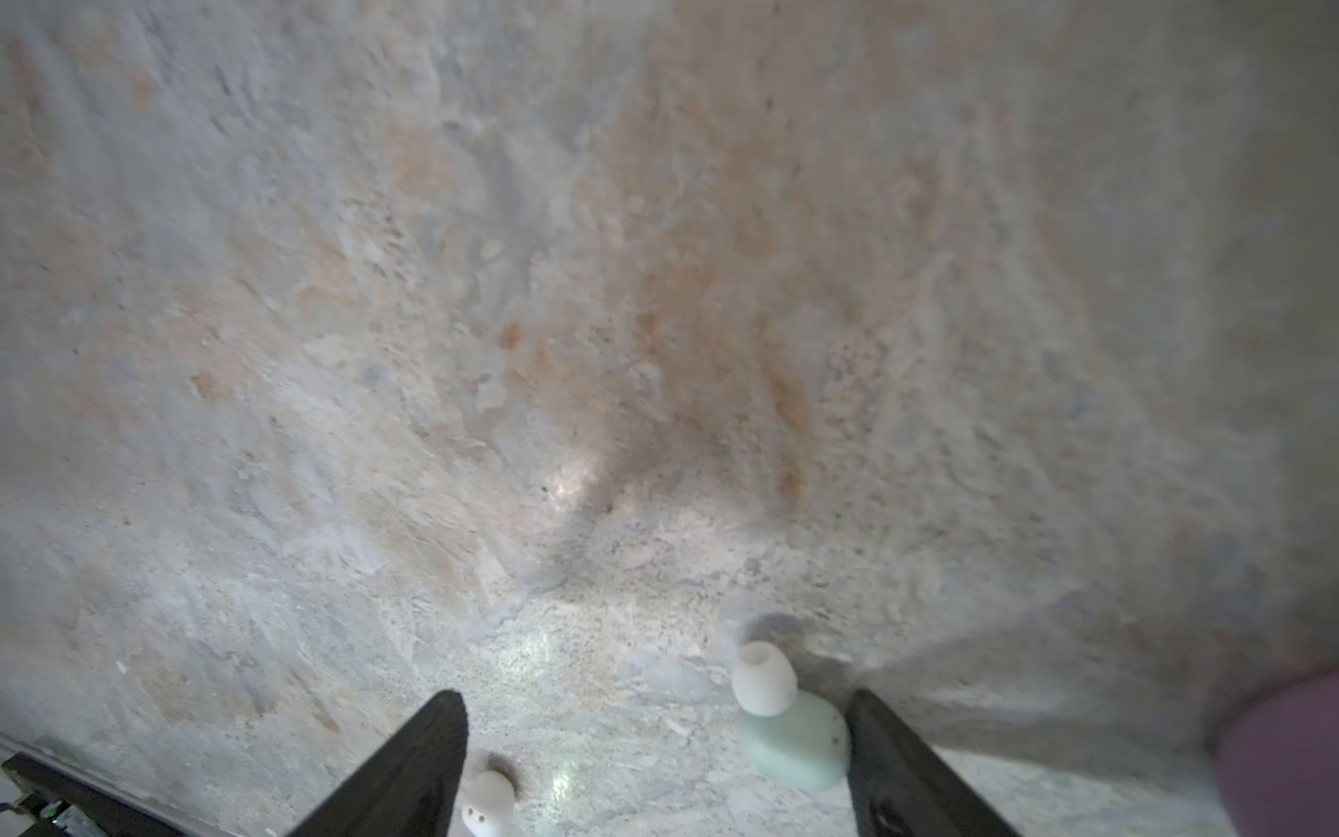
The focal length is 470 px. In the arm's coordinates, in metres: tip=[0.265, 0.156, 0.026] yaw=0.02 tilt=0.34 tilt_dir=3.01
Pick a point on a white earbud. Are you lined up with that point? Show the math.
White earbud: at (764, 684)
Going straight down, the gripper lands at: (661, 663)
Gap right in the picture: about 0.023 m
Gap up in the picture: about 0.010 m (measured in the arm's xy plane; from this camera angle, the point appears below the landing spot)
Picture right, in the arm's axes = (cos(yaw), sin(yaw)) = (cos(0.02), sin(0.02)) = (1.000, 0.020)
Picture up, in the arm's axes = (-sin(yaw), cos(yaw)) = (-0.020, 1.000)
Move = gap right * picture right + gap up * picture up = 0.023 * (1.000, 0.020) + 0.010 * (-0.020, 1.000) = (0.023, 0.010) m
Goal = tip + move = (0.265, 0.156) + (0.023, 0.010) = (0.288, 0.166) m
Distance to move = sqrt(0.023^2 + 0.010^2) = 0.025 m
Lined up (within 0.02 m)? 0.025 >= 0.02, so no
